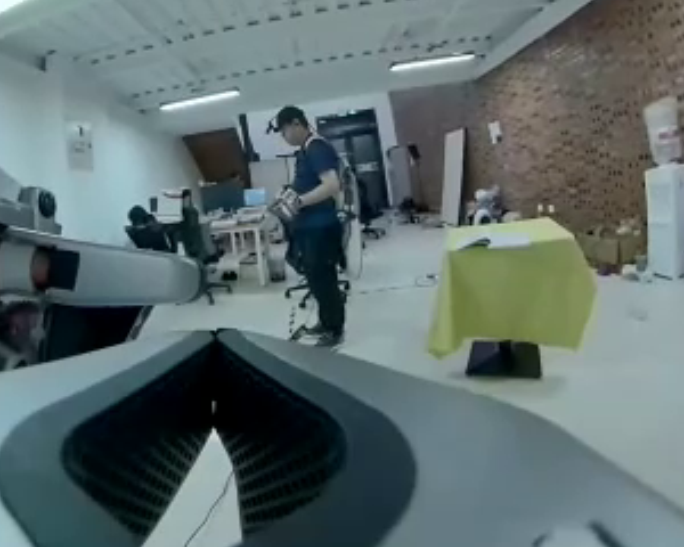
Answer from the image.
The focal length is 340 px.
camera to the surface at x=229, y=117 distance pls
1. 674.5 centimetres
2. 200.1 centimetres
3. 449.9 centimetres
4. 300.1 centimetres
3
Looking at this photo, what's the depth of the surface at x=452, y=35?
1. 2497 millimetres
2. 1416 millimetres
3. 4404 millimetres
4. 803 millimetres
3
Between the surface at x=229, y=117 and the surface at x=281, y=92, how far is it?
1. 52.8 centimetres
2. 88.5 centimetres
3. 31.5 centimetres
2
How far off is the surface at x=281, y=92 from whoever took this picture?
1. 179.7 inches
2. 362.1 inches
1
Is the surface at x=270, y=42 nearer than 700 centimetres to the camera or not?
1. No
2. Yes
2
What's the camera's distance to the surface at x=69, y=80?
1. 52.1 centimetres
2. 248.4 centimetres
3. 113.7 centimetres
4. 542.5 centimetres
2
